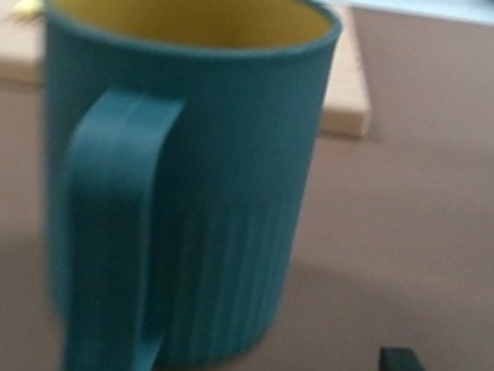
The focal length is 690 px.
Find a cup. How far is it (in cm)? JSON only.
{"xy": [187, 76], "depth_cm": 14.6}
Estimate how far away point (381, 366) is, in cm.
14.1
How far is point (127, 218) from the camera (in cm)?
13.6
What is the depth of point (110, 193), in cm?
13.5
